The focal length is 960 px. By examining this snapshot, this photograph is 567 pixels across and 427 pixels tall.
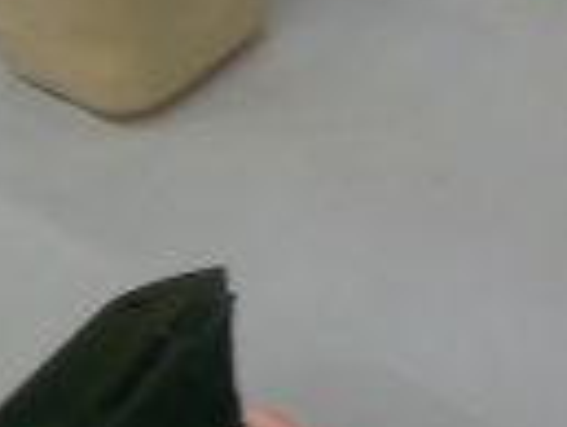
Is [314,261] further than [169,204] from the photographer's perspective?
No

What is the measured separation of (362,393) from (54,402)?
200 mm

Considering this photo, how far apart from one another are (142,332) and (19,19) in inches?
11.27

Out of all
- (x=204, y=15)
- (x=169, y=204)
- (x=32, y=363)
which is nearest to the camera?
(x=32, y=363)

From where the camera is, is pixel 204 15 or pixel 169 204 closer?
pixel 169 204

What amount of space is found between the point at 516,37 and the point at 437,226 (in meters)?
0.108

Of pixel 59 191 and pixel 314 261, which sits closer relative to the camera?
pixel 314 261

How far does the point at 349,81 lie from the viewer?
0.367 m

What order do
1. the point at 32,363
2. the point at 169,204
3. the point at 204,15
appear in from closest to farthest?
the point at 32,363 < the point at 169,204 < the point at 204,15

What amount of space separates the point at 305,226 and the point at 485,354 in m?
0.078

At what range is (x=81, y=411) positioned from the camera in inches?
2.83

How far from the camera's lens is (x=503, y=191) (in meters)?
0.314

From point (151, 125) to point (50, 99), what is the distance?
0.146 feet

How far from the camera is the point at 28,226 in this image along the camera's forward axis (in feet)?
1.102

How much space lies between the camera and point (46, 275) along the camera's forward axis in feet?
1.045

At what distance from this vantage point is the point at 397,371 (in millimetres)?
270

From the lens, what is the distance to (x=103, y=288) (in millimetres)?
310

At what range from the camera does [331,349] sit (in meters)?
0.279

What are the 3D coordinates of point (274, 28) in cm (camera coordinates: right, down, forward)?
(-0.2, -7.4, 39.8)

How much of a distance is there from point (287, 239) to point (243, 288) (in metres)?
0.023

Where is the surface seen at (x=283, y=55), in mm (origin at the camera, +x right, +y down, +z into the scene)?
(2, -61, 384)

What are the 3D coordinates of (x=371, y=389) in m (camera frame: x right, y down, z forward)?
(0.025, 0.049, 0.267)

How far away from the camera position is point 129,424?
0.073 metres
